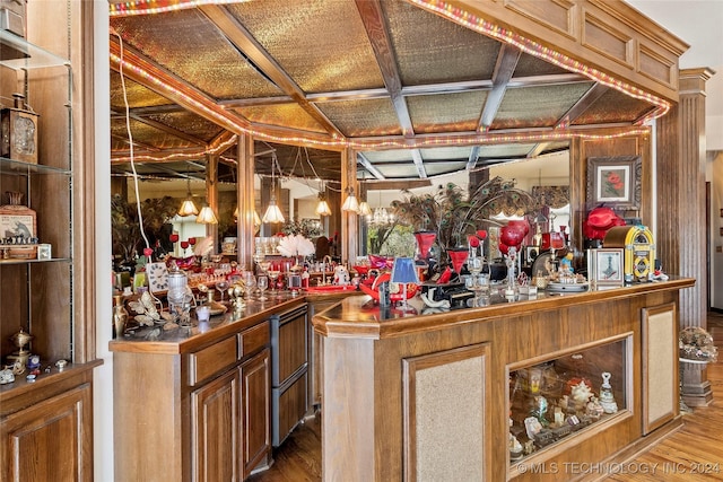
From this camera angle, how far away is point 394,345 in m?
1.63

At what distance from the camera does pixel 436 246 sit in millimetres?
4387

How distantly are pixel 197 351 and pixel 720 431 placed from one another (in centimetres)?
346

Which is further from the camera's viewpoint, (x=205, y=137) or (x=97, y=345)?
(x=205, y=137)

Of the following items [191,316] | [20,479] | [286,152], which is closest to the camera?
[20,479]

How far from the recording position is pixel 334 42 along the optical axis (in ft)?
7.52

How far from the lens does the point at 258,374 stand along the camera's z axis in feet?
7.57

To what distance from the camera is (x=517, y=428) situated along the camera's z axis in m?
2.15

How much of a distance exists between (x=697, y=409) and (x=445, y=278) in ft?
9.09

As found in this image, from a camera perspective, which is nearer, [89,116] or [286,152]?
[89,116]

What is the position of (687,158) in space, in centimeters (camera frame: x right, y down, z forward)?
(264, -67, 351)

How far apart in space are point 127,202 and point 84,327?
2.48ft

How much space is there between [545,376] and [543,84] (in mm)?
1875

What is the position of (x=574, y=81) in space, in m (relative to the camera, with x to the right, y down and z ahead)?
(1.39, -1.04, 2.83)

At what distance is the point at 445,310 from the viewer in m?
1.76

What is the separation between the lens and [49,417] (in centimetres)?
140

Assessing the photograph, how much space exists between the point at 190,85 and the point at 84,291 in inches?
66.7

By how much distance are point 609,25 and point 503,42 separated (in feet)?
2.70

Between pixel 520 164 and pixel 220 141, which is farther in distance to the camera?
pixel 520 164

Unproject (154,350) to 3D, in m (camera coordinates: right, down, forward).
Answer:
(-0.79, 0.42, 1.64)

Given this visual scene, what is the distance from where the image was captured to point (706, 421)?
10.2 feet

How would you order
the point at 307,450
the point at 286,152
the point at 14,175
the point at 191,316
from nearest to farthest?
1. the point at 14,175
2. the point at 191,316
3. the point at 307,450
4. the point at 286,152

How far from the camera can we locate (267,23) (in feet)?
6.79
